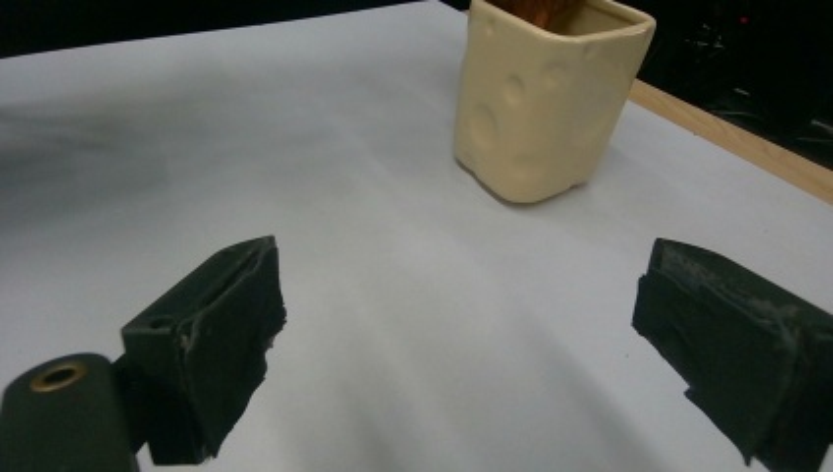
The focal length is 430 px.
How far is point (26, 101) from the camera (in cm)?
35.0
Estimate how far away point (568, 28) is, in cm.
27.4
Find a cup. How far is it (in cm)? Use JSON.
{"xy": [545, 97], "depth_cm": 22.3}
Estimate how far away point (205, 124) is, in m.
0.34
